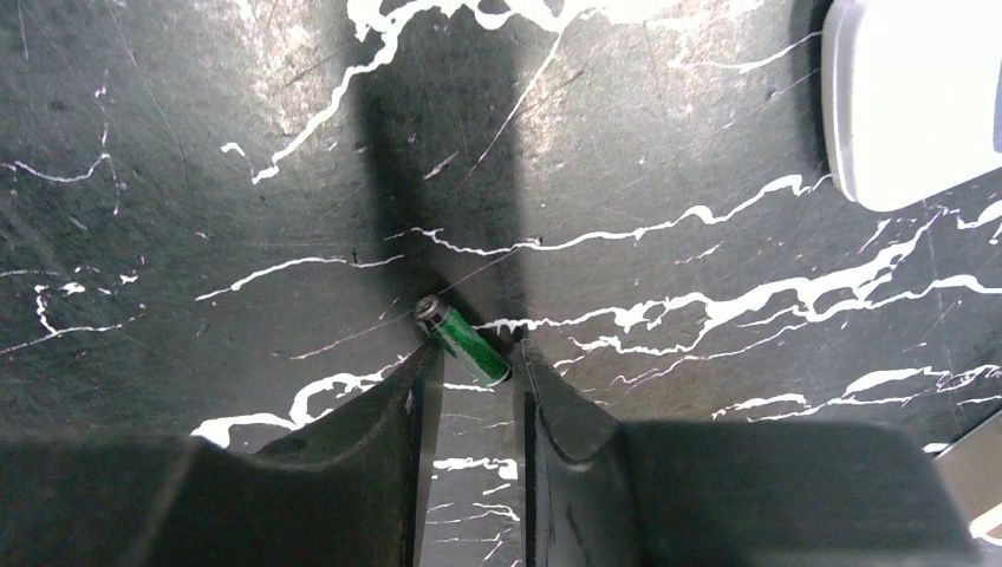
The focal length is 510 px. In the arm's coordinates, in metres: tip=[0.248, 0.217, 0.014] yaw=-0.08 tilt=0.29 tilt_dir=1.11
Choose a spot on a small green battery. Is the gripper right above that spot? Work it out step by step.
Small green battery: at (466, 339)
Spot straight below the gripper: (474, 349)
Offset right in the image ≈ -0.002 m
Offset up in the image ≈ 0.005 m
Image right, in the arm's axes = (cos(yaw), sin(yaw)) = (cos(-0.08), sin(-0.08)) = (0.997, -0.080)
Image up, in the arm's axes = (-sin(yaw), cos(yaw)) = (0.080, 0.997)
Move = offset right × image right + offset up × image up = -0.002 × (0.997, -0.080) + 0.005 × (0.080, 0.997) = (-0.002, 0.005) m
New position = tip + move = (0.248, 0.217) + (-0.002, 0.005) = (0.246, 0.222) m
Length of the move = √((-0.002)² + 0.005²) = 0.005 m
Lined up (within 0.02 m)? 0.005 < 0.02, so yes
